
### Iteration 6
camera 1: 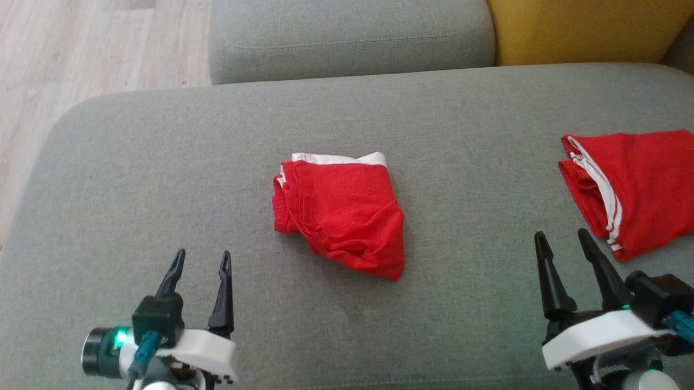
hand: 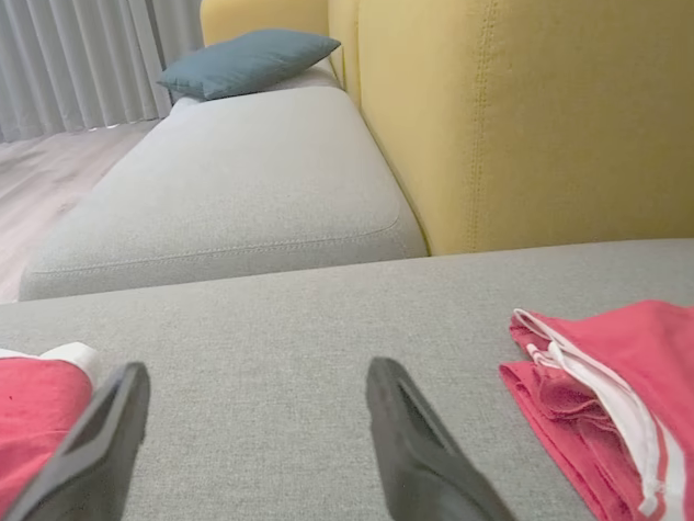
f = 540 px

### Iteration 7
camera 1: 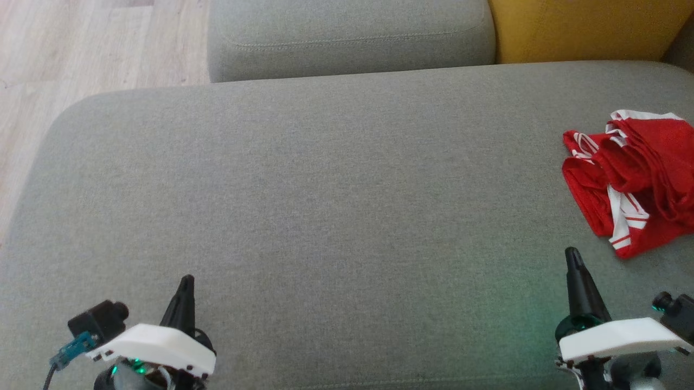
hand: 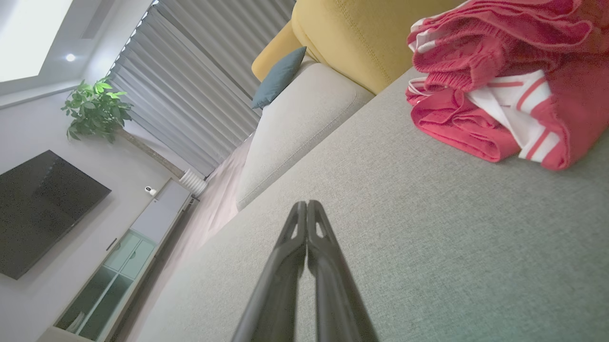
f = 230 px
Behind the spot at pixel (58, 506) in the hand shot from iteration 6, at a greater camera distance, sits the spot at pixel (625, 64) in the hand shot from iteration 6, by 19.7 inches.
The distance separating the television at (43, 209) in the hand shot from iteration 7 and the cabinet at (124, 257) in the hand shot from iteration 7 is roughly 32.6 inches.
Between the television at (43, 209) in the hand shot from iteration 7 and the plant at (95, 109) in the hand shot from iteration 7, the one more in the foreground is the television.
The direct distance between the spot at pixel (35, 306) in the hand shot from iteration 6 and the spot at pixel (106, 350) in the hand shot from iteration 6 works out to 6.7 inches.
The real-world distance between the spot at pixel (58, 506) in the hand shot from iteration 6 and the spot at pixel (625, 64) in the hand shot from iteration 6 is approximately 24.2 inches.
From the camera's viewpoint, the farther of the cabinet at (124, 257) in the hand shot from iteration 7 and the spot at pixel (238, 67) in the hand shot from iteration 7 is the spot at pixel (238, 67) in the hand shot from iteration 7.
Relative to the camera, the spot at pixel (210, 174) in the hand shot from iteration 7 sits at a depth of 165.0 inches.
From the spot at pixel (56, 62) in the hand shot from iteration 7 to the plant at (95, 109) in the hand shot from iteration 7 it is 33.2 inches.
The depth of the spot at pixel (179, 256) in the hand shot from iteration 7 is 86.5 inches.
